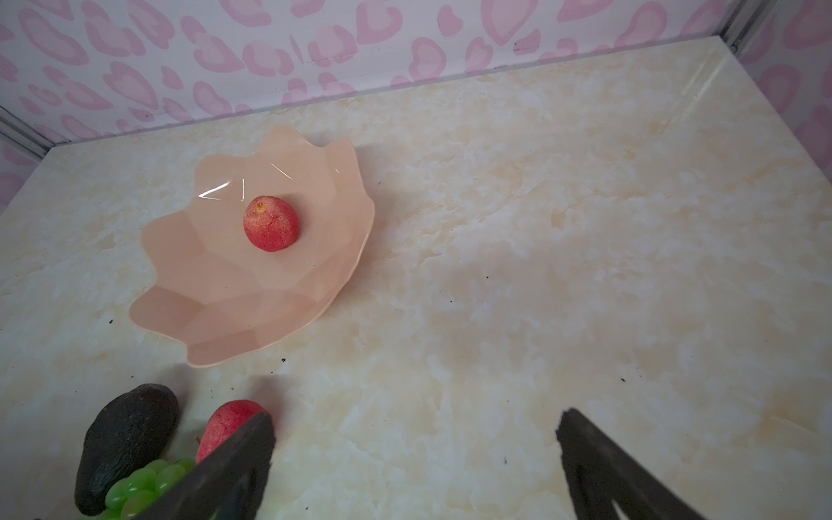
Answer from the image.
Sideways adjustment for the red apple @ x=270, y=217? Roughly is fine. Use a full sentence.
Answer: The left/right displacement of the red apple @ x=270, y=217 relative to the tool tip is 15 centimetres left.
How far ahead of the fingertips, along the gripper's axis, is the red apple @ x=270, y=217? Roughly is fine. Use a full sentence.
Answer: Only counting the approach direction, the red apple @ x=270, y=217 is forward of the fingertip plane by 23 centimetres.
